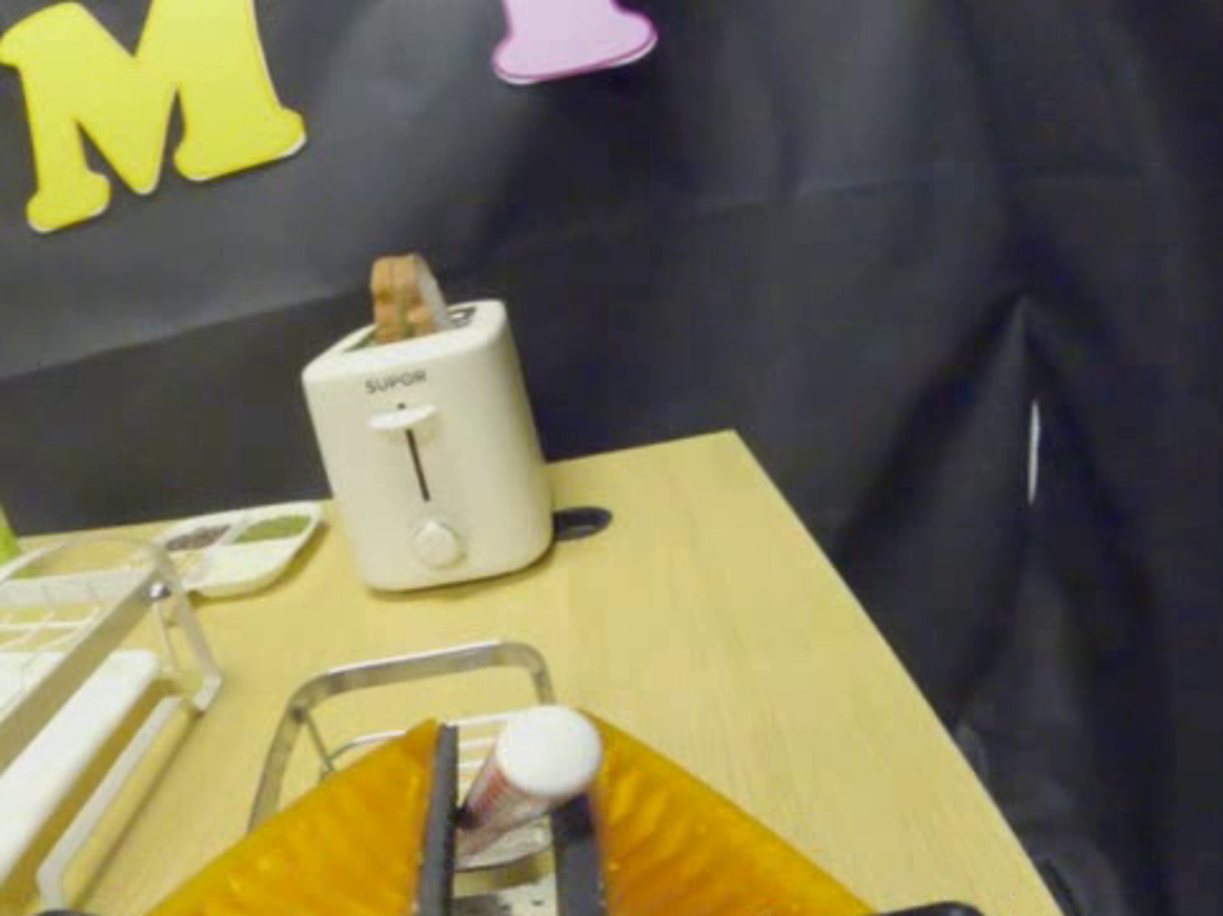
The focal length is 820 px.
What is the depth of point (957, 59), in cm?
70.3
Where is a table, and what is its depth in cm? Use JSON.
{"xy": [744, 666], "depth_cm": 32.6}
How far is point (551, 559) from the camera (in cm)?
50.1
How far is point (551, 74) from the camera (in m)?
0.747
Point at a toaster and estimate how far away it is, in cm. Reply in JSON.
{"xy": [425, 447], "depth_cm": 45.9}
